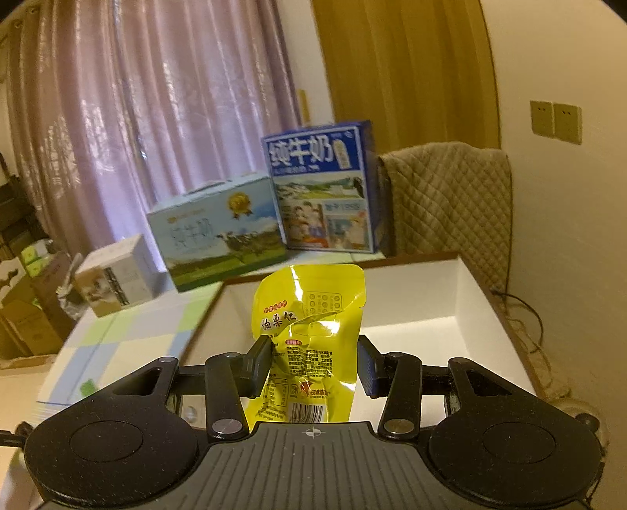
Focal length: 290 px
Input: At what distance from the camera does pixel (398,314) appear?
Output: ~42.7cm
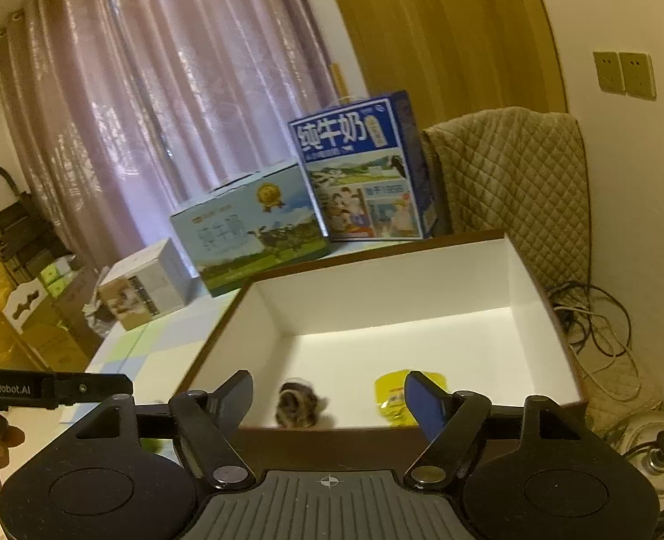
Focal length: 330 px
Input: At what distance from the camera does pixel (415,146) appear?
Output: ~58.8cm
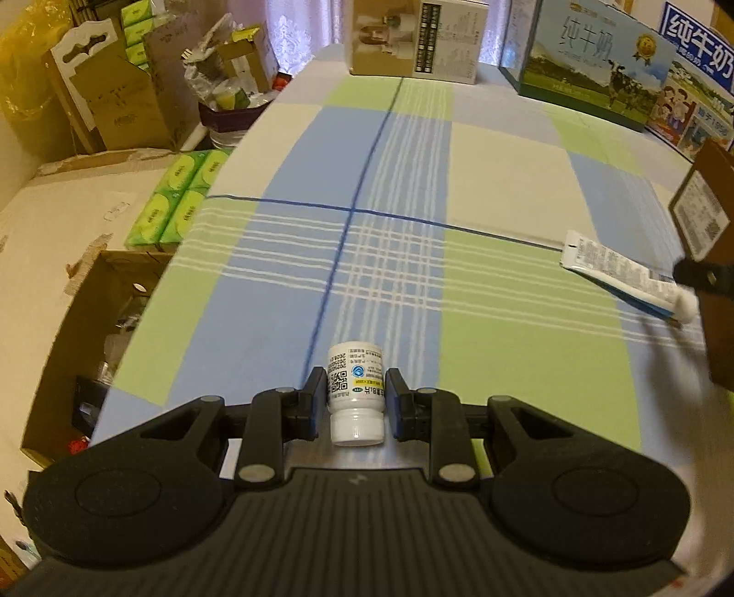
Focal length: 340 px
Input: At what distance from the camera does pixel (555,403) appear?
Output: ~17.2cm
